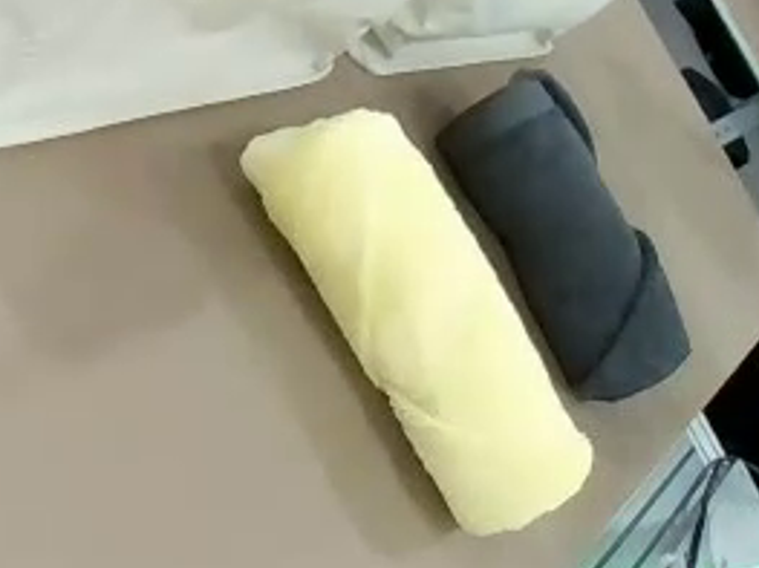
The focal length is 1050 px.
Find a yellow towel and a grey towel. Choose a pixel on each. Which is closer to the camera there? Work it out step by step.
Yellow towel: at (414, 295), depth ≈ 48.3 cm
Grey towel: at (515, 151), depth ≈ 62.2 cm
Comparison: 48.3 < 62.2
Closer to the camera: yellow towel
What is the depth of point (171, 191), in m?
0.472
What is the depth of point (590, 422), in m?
0.666
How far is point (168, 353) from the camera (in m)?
0.434
